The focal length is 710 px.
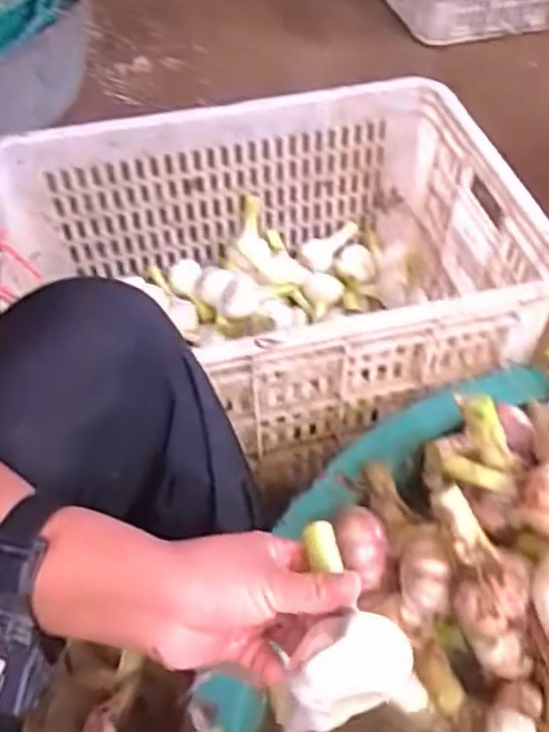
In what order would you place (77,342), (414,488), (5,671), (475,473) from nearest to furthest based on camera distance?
1. (5,671)
2. (77,342)
3. (475,473)
4. (414,488)

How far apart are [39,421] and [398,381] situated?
366mm

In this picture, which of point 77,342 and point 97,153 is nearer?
point 77,342

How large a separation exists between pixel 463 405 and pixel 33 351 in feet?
0.989

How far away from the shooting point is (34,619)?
38.2 centimetres

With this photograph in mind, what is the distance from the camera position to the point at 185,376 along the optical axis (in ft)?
1.611

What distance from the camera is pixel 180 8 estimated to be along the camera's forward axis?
1644 mm

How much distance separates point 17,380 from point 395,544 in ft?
0.972

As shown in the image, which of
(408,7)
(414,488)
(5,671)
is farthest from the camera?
(408,7)

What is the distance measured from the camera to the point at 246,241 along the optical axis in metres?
0.917

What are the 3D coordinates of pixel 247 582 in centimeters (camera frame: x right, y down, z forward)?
(-1.4, 11.4, 38.5)

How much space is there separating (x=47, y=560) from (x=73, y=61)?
108.1 centimetres

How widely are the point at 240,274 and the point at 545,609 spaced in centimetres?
57.0

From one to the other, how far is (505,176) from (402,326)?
230mm

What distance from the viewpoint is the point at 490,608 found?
1.514 ft

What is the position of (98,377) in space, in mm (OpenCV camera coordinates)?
(-112, 7, 459)

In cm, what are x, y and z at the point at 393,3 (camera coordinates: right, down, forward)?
(27.5, -83.7, 157.9)

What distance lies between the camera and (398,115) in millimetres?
841

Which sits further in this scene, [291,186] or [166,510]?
[291,186]

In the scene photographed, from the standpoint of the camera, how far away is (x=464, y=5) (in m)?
1.392

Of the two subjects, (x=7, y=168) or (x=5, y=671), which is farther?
(x=7, y=168)

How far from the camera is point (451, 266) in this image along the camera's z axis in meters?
0.871

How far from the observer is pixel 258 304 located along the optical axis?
875 mm
